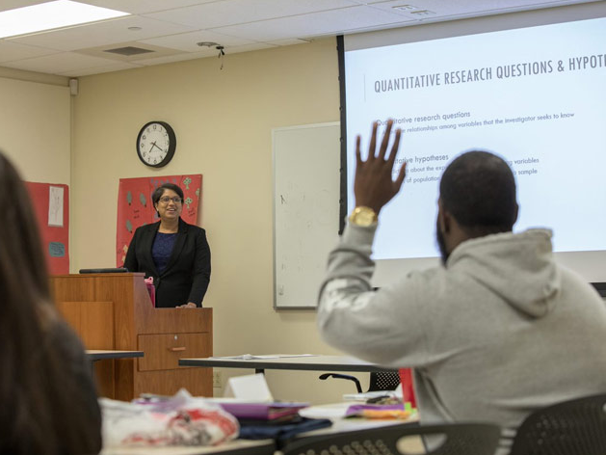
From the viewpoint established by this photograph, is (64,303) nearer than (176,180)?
Yes

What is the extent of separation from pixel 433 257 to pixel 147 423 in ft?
15.3

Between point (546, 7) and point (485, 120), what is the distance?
2.61 feet

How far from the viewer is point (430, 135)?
6.36 meters

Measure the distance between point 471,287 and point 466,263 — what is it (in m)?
0.05

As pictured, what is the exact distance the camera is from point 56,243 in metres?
8.03

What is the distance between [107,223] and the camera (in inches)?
315

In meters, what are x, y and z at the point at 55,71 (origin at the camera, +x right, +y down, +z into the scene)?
(-2.06, -1.29, 7.91)

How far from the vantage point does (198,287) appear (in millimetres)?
6576

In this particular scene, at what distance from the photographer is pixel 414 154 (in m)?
6.41

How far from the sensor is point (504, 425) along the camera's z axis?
1.87 meters

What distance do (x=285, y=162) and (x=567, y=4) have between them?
90.6 inches

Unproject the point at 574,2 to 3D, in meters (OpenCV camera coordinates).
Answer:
(1.66, -1.38, 5.82)

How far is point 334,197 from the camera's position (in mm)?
6765

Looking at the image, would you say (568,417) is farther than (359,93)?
No

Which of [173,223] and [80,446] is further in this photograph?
[173,223]

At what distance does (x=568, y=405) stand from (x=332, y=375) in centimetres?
305

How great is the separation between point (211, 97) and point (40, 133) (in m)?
1.57

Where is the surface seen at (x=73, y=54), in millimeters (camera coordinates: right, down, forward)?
(-1742, -1314, 7223)

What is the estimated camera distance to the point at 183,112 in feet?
24.9

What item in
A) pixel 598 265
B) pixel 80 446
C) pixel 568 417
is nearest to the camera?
pixel 80 446

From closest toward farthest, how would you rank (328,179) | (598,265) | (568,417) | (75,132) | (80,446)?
(80,446)
(568,417)
(598,265)
(328,179)
(75,132)

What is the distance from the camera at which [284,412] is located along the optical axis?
2035mm
